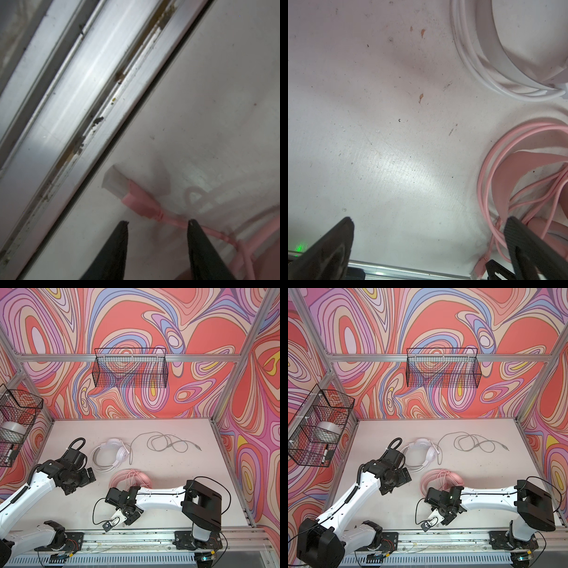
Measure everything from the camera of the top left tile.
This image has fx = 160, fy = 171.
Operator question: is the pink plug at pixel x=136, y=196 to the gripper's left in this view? yes
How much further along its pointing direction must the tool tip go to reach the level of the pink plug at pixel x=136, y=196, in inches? 0.4 inches
